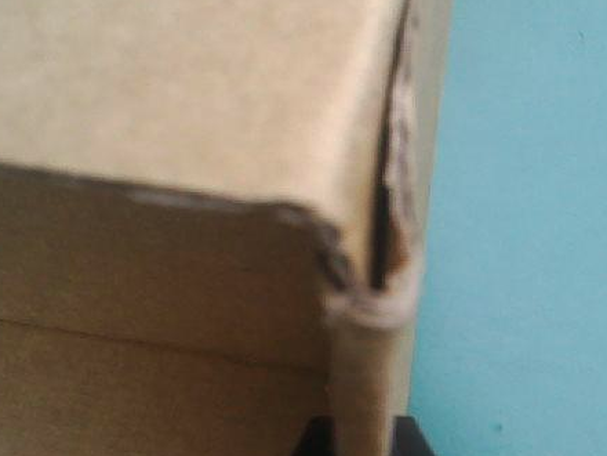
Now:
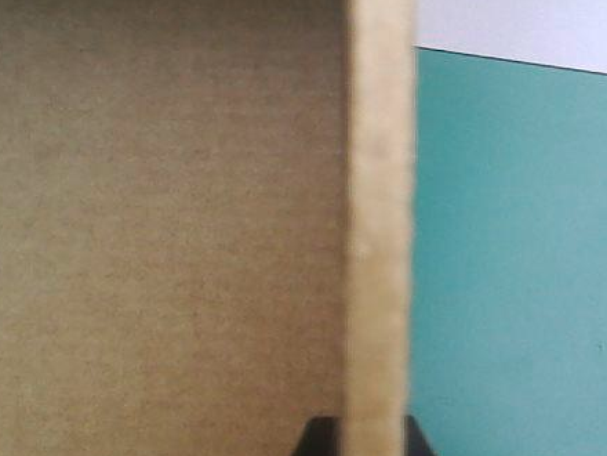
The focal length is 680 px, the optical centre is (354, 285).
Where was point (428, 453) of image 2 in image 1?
on the gripper
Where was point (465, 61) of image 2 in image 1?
out of view
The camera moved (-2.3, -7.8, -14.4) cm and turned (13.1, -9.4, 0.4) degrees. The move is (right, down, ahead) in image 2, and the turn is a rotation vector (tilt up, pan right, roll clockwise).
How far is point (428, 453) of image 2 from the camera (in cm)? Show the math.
Match in image 1: it moves with the camera, so can't triangulate
Depth by eye ≈ 10.2 cm
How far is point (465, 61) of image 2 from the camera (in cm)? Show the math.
Match in image 1: out of view, so can't triangulate
Depth by eye ≈ 54.7 cm
